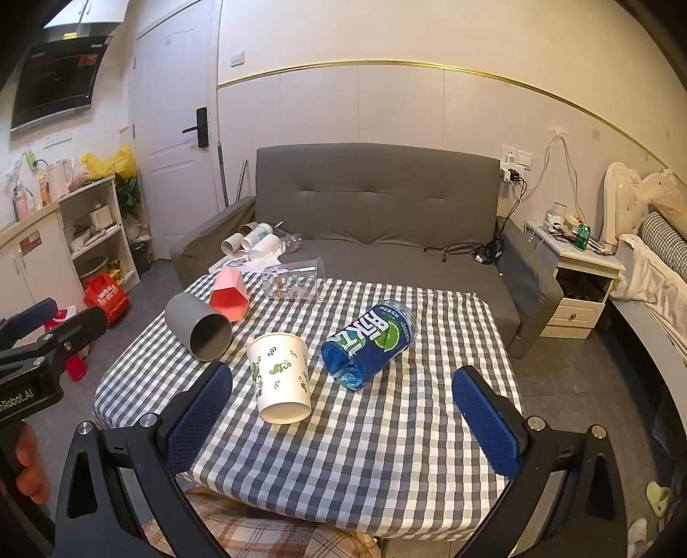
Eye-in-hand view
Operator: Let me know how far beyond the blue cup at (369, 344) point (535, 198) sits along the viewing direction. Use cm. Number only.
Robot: 73.6
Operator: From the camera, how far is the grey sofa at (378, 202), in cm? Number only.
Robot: 110.9
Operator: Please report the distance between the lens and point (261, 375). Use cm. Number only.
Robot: 24.3
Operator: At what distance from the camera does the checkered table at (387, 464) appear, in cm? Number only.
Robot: 21.1
